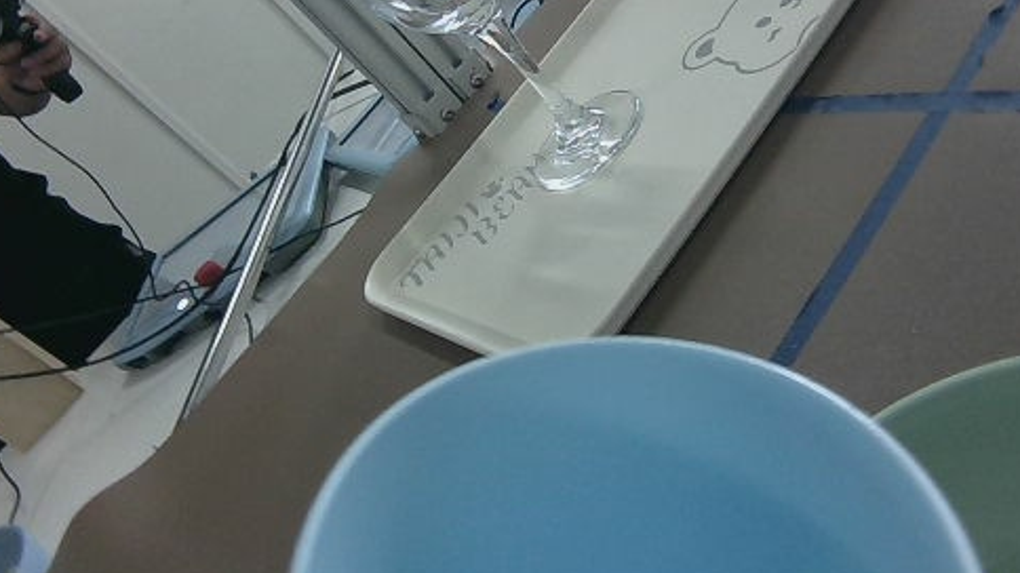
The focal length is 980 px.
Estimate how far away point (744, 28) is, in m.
0.504
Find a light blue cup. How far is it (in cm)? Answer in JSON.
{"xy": [489, 508], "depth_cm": 16.0}
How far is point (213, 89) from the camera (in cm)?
245.2
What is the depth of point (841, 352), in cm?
31.9
